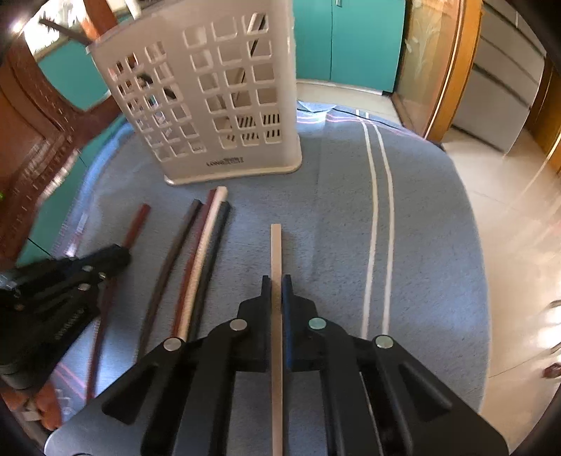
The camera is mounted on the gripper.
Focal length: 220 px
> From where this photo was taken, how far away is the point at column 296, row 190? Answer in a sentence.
The picture puts the point at column 296, row 190 at a depth of 16.7 centimetres.
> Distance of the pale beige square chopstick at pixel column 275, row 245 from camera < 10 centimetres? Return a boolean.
false
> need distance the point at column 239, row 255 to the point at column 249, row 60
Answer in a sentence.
Taking depth into account, the point at column 239, row 255 and the point at column 249, row 60 are 12.5 centimetres apart.
